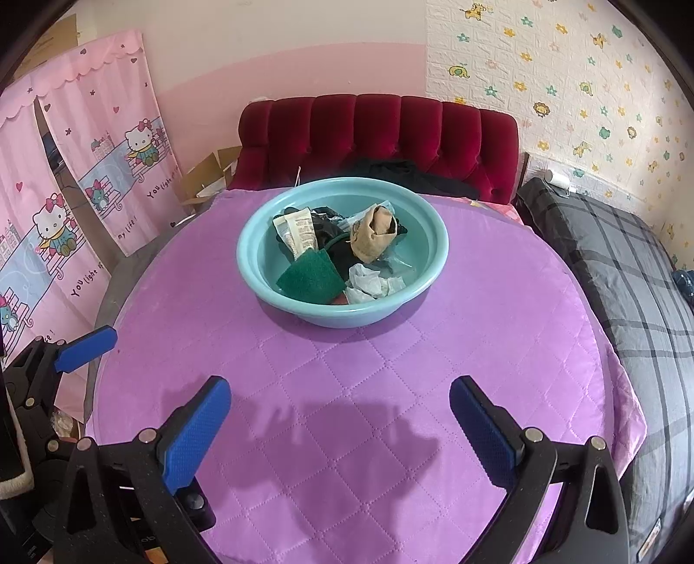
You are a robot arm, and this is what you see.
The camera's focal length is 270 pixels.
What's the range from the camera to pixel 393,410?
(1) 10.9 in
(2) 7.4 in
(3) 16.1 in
(1)
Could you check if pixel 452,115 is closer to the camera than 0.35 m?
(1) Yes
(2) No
(2)
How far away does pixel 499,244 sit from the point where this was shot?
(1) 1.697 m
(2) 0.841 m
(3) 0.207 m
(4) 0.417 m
(4)
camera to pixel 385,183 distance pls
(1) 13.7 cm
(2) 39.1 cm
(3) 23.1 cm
(2)
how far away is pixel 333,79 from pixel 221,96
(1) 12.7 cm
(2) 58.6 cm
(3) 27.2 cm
(2)
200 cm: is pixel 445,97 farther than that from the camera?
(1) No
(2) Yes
(1)
